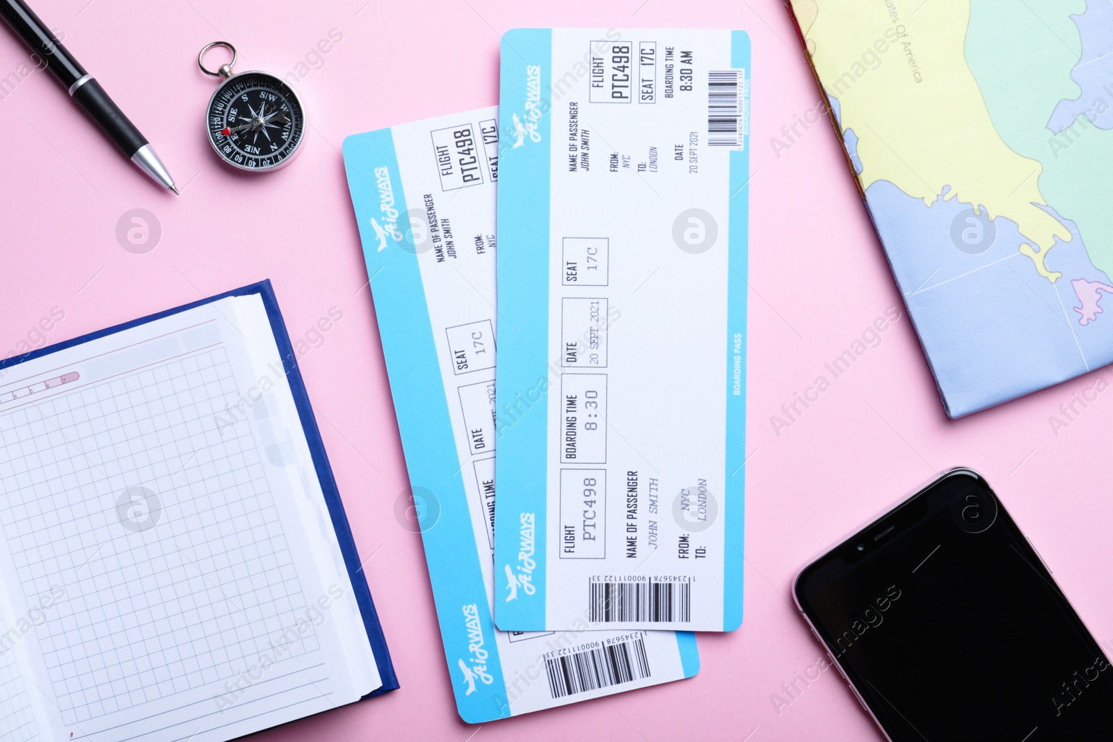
How much is the width of the compass, in centimetres?
Answer:
Approx. 3.1 centimeters.
Roughly how far is the compass at [253, 117] from the boarding pass at [455, 415] in the actual scene, in centimetres?
Answer:
Approx. 11.4 centimeters.
In the real world, how long is the boarding pass at [455, 415], in centimetres?
Answer:
Approx. 18.9 centimeters.
How far is the boarding pass at [455, 415] from me, looking through this camera, in centimetres?
Answer:
Approx. 24.7 centimeters.
